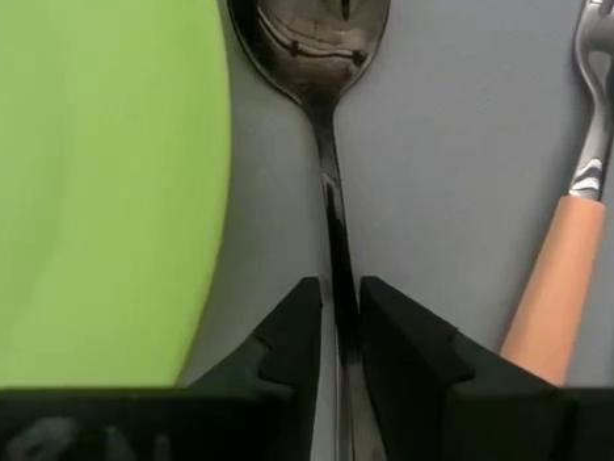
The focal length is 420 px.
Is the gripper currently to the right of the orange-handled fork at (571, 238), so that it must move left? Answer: No
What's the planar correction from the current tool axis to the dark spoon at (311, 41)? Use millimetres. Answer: 9 mm to the left and 61 mm up in the tool frame.
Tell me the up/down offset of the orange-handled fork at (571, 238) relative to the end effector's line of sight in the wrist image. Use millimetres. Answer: Go 15 mm up.
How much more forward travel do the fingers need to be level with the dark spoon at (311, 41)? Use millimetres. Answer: Roughly 22 mm.
